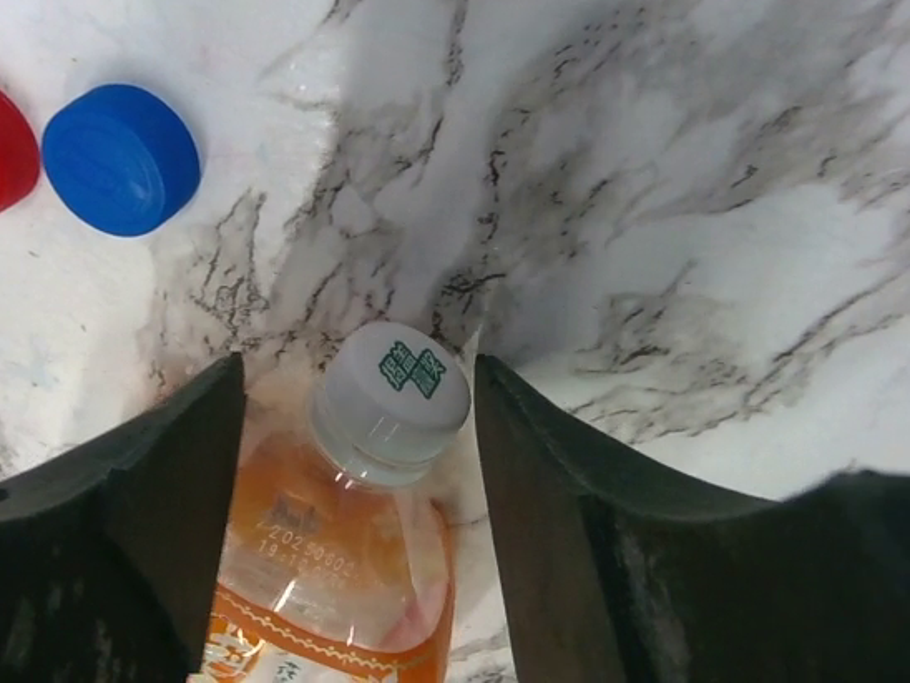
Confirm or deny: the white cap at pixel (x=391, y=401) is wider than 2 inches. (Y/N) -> N
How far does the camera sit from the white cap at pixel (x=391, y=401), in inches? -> 5.2 inches
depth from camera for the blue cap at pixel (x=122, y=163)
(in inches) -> 5.1 inches
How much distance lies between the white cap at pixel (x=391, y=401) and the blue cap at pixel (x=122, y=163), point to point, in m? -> 0.072 meters
